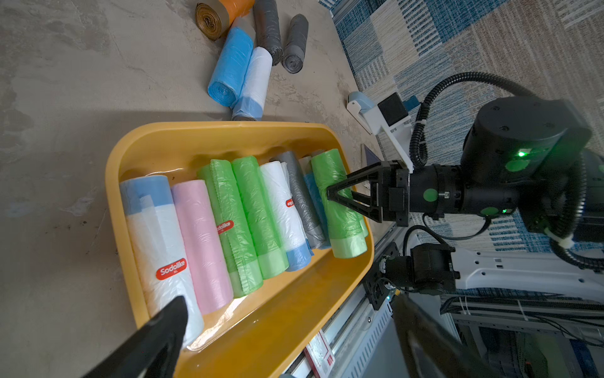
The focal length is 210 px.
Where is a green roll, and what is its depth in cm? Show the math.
Position in the image: (237, 249)
Endpoints: (218, 230), (246, 222)
Span in the image = sqrt((246 - 218)^2 + (230 - 222)^2) = 29 px
Physical span ≈ 3.3 cm
Depth = focal length * physical span / span in the image = 210 * 3.3 / 29 = 23.9 cm
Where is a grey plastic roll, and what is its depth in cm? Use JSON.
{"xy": [294, 51], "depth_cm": 44.5}
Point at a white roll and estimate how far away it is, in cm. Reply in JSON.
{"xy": [153, 229], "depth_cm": 18.9}
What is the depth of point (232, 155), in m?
0.310
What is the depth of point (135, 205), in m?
0.185
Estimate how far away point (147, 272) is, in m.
0.182
